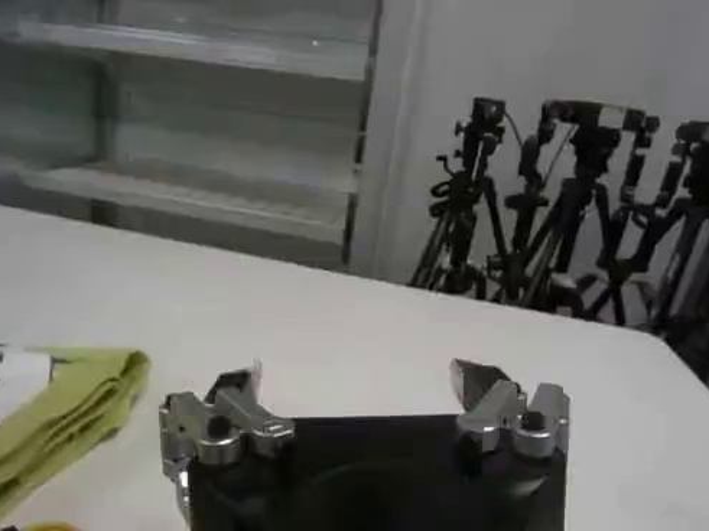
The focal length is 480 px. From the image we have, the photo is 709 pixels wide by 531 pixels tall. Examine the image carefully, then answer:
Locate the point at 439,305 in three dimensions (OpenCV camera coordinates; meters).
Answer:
(0.109, 0.051, 0.613)

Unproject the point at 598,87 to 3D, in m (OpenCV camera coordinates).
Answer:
(0.740, -0.540, 1.457)

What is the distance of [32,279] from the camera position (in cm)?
53.1

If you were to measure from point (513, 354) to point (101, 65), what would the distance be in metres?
1.549

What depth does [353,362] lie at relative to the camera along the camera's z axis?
450 mm

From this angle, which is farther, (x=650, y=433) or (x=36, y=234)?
(x=36, y=234)

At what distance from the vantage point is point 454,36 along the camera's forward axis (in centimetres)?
147.4

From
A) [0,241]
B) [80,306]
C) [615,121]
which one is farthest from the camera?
[615,121]

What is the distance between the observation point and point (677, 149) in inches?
48.36

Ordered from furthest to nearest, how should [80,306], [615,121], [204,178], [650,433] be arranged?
[204,178]
[615,121]
[80,306]
[650,433]

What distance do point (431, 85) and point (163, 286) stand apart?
121.5cm

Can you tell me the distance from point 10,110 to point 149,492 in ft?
4.369

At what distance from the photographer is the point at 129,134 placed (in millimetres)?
1568

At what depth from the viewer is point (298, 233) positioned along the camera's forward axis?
3.693 ft

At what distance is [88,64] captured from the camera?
57.21 inches

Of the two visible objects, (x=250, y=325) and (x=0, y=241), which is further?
(x=0, y=241)

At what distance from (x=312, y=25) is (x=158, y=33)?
0.428 meters

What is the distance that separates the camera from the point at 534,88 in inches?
58.44

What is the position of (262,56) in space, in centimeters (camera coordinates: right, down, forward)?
(-20.8, -46.7, 107.6)

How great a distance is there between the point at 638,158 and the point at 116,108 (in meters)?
1.549

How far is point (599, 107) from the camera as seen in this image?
1.093 meters

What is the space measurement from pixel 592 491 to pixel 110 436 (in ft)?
1.103
